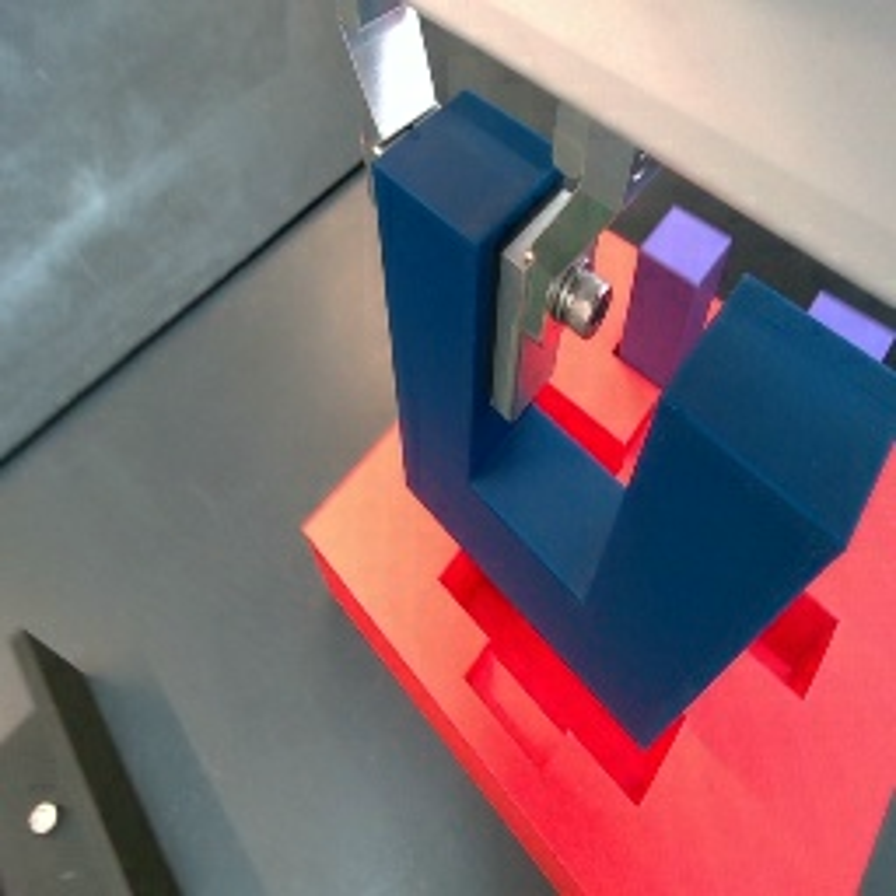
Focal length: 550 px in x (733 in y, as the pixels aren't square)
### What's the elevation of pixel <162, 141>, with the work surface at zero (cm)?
6.2

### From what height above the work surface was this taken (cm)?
27.8

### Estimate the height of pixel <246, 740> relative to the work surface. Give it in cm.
0.0

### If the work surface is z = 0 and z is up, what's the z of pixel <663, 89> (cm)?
24.0

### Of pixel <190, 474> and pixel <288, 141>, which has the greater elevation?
pixel <288, 141>

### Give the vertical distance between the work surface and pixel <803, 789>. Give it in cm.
5.4

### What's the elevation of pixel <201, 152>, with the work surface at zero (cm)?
5.0

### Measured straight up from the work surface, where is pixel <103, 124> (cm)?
8.0

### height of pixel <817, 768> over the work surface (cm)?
5.4

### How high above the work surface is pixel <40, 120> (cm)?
9.3

